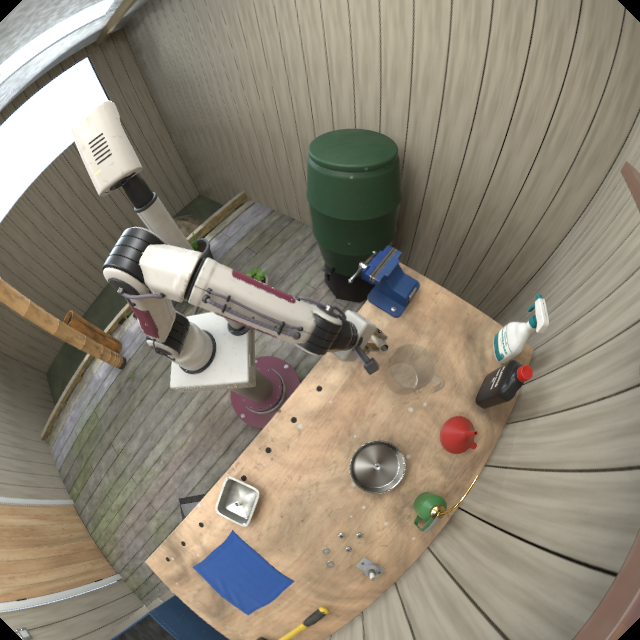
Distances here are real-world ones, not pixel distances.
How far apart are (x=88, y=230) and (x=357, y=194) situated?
3.218 m

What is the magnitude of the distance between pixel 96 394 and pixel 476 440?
2778 mm

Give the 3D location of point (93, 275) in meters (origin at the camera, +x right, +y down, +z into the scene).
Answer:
(-2.974, -0.584, 2.524)

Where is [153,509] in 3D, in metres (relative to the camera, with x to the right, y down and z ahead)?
(-1.225, 1.394, 1.306)

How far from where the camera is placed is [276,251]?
85.27 inches

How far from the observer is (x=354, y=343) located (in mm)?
529

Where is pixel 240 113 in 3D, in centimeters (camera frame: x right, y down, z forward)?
(-60.4, -156.9, 150.7)

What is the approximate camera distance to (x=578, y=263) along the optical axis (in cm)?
60.4

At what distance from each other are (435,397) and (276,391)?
1.020 metres

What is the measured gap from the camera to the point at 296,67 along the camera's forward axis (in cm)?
96.4

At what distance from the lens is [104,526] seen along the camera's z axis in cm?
119.5

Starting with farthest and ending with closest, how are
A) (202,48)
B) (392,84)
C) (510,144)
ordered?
(202,48)
(392,84)
(510,144)

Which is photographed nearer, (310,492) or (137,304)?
(137,304)

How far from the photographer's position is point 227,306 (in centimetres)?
37.0

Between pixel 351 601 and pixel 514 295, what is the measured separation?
1.687 meters

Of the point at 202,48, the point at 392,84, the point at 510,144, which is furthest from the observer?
the point at 202,48

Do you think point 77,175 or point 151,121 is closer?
point 77,175

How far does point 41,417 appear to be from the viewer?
1.685 meters

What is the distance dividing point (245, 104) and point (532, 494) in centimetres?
239.5

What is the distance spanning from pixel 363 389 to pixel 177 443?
1.535 meters

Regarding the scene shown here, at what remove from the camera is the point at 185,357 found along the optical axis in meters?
0.736

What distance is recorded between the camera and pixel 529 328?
22.30 inches

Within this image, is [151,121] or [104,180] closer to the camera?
[104,180]
